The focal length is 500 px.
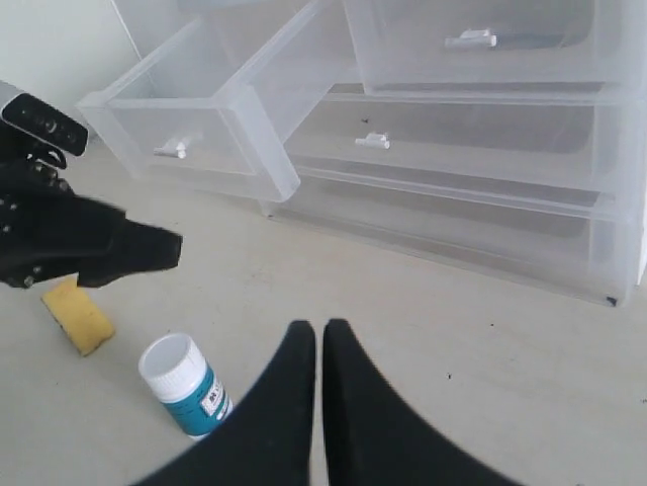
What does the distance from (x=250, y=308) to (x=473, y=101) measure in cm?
25.0

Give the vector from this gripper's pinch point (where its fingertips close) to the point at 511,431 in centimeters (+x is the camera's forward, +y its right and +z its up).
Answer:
(16.1, 10.6, -8.5)

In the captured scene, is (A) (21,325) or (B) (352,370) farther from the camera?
(A) (21,325)

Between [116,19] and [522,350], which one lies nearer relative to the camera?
[522,350]

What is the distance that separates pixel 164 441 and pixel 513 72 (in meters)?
0.33

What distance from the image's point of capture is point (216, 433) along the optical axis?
7.1 cm

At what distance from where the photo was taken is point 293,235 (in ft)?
1.68

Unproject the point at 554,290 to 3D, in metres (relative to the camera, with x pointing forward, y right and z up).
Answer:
(0.356, 0.165, -0.048)

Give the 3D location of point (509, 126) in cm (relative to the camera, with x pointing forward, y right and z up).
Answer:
(31.5, 11.8, 6.0)

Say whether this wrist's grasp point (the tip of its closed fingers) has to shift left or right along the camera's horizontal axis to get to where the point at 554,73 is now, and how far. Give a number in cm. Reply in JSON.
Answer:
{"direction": "right", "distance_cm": 12.9}

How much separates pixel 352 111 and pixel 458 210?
112 millimetres

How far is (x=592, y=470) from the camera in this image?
9.97 inches

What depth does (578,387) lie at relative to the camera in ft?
0.96

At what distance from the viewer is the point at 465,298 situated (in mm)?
374

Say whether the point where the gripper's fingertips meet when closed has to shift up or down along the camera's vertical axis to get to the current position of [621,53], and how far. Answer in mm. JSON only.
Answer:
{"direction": "up", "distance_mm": 116}

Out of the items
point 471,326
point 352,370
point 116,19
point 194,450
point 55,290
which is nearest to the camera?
point 194,450

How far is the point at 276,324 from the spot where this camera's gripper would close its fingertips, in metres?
0.30

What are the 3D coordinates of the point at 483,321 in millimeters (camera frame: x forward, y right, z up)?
(351, 113, -70)

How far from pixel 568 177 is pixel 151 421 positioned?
1.082 ft

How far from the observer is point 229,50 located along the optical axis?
43.5cm

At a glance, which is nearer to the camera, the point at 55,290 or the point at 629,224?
the point at 629,224

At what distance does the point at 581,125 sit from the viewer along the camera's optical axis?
0.28 meters

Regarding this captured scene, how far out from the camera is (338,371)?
90mm

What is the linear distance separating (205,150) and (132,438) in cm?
21.0

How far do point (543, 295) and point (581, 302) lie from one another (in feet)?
0.08

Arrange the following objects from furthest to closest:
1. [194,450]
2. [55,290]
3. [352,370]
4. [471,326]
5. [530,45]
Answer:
[55,290] → [471,326] → [530,45] → [352,370] → [194,450]

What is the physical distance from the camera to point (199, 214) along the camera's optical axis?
24.14 inches
